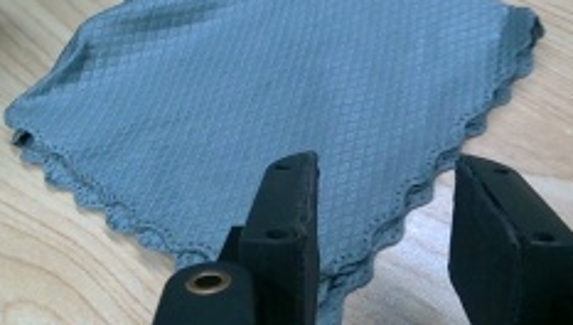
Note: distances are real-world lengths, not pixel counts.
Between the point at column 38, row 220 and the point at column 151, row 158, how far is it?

3.5 centimetres

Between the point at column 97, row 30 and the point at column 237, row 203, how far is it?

7.8 centimetres

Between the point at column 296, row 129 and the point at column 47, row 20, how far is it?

10.9 centimetres

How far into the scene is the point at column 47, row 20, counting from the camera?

20.4 centimetres

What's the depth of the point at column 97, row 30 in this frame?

17.7 centimetres

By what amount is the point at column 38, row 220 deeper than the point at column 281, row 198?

6.7 centimetres

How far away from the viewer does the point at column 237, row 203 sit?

14.3 centimetres

